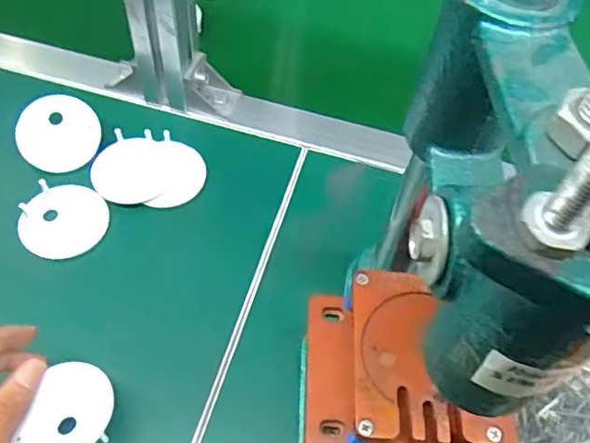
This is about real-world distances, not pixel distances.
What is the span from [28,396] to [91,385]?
0.128 ft

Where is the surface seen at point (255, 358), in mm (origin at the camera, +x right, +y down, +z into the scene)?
(-27, 93, 398)

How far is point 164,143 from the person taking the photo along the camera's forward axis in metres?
0.46

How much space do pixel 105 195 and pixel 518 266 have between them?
0.36 metres

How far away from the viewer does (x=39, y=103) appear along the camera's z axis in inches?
18.05

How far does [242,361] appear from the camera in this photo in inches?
15.58

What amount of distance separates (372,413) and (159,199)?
0.25 metres

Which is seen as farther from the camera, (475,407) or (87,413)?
(87,413)

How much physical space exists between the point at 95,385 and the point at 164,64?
246mm

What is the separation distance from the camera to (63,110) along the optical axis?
0.47 meters

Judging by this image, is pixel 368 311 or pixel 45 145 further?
pixel 45 145

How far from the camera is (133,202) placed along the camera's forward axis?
445mm

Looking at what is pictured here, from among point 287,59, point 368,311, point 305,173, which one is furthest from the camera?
point 287,59

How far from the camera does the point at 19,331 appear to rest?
0.35 meters

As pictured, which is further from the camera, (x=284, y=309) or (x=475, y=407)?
(x=284, y=309)

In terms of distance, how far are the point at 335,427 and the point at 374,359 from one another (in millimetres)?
47

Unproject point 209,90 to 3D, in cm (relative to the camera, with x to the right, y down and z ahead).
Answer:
(-7.3, -11.1, 49.9)

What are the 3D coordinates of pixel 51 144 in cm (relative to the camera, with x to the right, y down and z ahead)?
(-19.0, -6.0, 45.9)

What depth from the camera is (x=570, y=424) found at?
364 millimetres

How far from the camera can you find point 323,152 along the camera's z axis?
0.50 m

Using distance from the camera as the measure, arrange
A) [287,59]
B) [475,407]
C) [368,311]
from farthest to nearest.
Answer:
1. [287,59]
2. [368,311]
3. [475,407]

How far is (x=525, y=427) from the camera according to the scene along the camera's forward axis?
0.37 meters

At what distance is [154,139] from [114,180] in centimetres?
4.4
